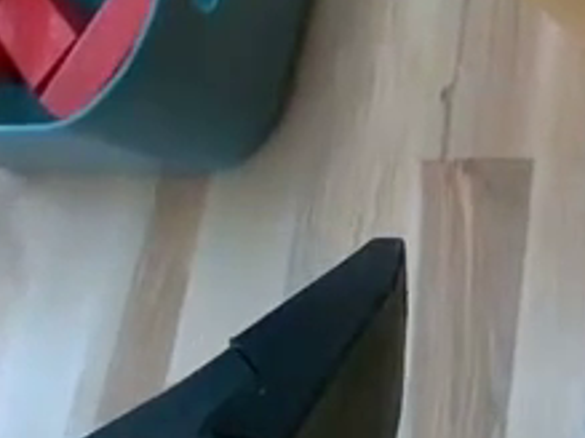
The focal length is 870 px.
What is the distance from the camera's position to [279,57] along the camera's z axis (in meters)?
0.32

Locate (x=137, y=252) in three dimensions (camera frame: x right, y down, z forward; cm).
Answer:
(-5.7, 1.2, 35.3)

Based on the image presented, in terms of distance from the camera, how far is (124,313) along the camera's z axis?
34.8cm

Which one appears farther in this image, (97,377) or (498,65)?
(97,377)

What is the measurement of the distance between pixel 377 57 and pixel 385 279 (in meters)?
0.22

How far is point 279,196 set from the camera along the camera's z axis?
31.8 cm

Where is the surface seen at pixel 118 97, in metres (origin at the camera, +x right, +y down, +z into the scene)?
(-0.049, -0.036, 0.263)

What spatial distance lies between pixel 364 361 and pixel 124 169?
28.0 centimetres

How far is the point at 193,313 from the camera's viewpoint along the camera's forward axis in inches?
12.87

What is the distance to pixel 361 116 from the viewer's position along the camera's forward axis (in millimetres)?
307

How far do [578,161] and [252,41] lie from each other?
0.392ft

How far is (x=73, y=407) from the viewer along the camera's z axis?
13.71 inches

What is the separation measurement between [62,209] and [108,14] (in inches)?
3.37

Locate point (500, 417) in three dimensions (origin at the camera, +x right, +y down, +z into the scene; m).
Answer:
(0.060, 0.057, 0.247)

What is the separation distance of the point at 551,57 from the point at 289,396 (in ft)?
0.73

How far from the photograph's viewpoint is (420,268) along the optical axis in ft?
0.91

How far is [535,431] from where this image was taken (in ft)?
0.79

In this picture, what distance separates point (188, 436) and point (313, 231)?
240mm

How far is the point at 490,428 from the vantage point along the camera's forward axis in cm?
24.8
